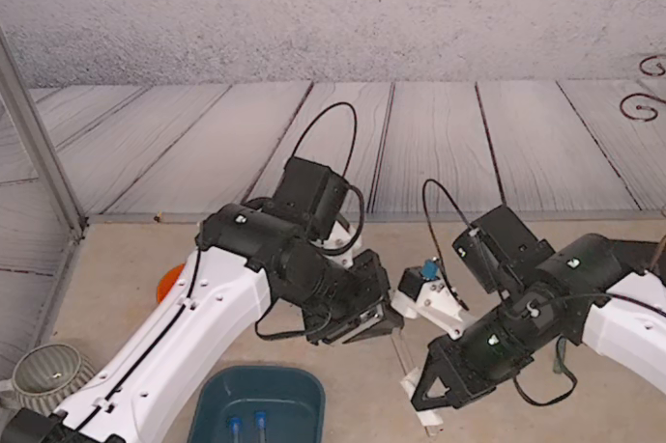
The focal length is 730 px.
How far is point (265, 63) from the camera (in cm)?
105.9
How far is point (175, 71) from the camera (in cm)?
106.7
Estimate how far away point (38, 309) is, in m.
1.17
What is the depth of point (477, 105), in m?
1.11
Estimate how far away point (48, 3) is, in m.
0.99
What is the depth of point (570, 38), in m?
1.03
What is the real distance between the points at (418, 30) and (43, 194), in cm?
66.2
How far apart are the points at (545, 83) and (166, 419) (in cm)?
79.2
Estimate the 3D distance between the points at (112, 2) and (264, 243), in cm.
58.4
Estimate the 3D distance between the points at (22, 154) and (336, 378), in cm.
60.3
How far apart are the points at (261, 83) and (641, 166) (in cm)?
62.7
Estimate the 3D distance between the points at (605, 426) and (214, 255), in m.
0.63
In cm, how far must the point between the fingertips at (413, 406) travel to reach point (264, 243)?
27.6
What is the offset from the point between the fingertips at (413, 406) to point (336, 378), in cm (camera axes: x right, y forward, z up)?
-9.6, 26.4, -1.0
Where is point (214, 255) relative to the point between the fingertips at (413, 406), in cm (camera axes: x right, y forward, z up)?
-16.6, -19.0, 15.6
